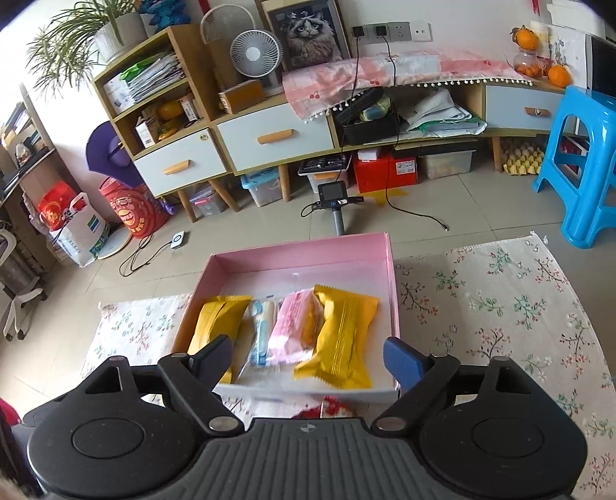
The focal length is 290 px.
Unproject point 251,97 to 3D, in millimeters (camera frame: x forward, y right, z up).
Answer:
(798, -190, 574)

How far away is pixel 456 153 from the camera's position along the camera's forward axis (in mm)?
894

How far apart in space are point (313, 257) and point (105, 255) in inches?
57.18

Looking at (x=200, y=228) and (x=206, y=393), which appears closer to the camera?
(x=206, y=393)

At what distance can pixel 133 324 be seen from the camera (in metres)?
0.41

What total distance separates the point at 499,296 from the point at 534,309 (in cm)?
5.1

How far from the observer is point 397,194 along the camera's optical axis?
0.97m

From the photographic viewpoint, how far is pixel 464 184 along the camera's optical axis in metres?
0.92

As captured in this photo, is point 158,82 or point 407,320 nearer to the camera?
point 407,320

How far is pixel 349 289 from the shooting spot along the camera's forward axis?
35.0 cm

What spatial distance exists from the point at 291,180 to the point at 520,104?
3.097 feet

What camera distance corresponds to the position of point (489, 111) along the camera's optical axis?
715 mm

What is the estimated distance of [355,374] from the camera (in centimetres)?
24.2

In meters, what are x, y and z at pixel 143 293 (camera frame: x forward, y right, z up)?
(0.986, -0.650, -0.085)

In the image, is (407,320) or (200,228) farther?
(200,228)

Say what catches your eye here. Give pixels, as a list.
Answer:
- blue stool (581,162)

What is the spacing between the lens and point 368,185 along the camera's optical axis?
39.24 inches

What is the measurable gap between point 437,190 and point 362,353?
87.6 centimetres
